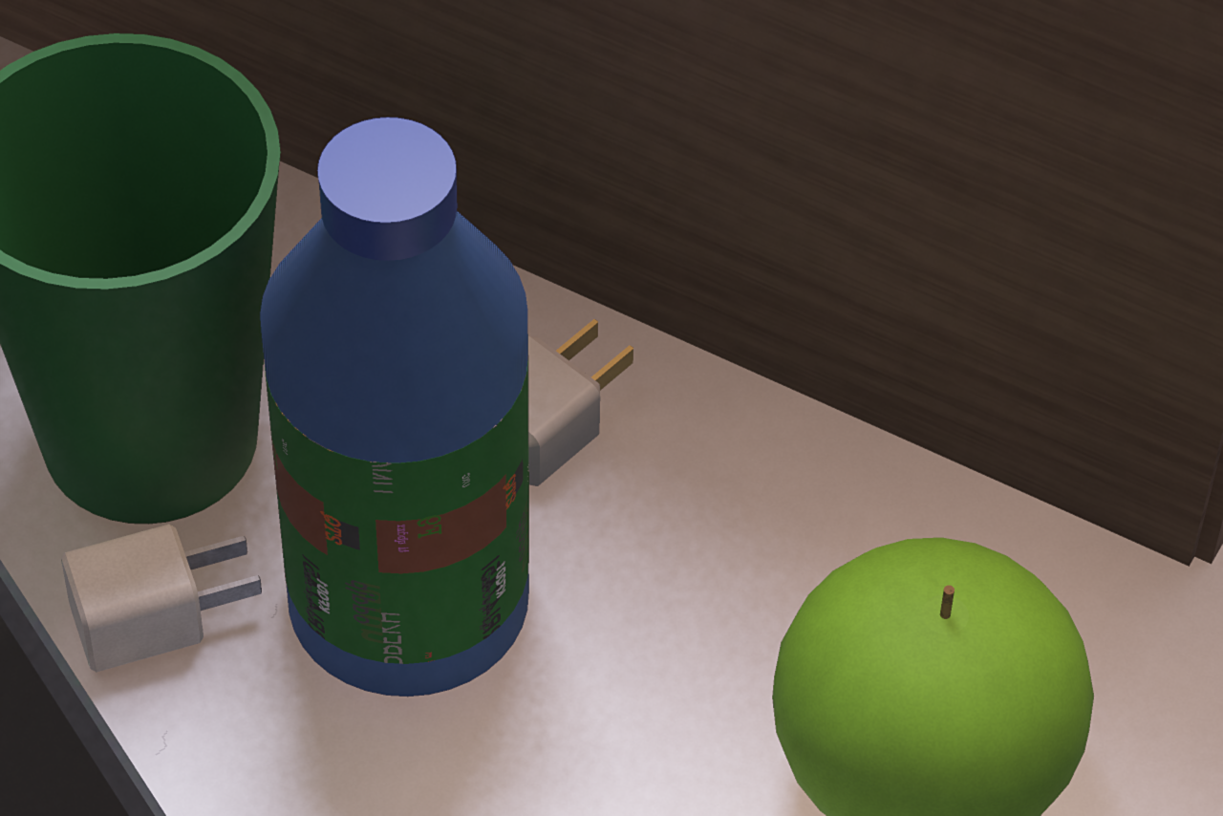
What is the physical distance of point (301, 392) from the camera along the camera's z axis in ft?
2.705

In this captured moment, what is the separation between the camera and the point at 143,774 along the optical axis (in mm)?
897

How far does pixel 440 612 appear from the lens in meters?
0.884

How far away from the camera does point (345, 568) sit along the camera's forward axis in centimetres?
87.1

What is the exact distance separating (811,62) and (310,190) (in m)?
0.192

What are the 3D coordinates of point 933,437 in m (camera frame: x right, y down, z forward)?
(0.084, 0.008, 0.955)

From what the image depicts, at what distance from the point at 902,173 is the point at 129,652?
22.4 centimetres

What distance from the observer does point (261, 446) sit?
0.957 metres

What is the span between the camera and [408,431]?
0.824m

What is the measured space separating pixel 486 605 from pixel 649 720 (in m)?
0.052

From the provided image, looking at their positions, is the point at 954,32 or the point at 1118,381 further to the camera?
the point at 1118,381

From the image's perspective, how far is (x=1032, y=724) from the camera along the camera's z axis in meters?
0.841

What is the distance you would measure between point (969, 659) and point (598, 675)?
0.115 m

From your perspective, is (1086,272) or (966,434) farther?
(966,434)

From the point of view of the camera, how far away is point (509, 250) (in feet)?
3.252

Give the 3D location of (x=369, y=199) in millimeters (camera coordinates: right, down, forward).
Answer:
(-52, -45, 793)
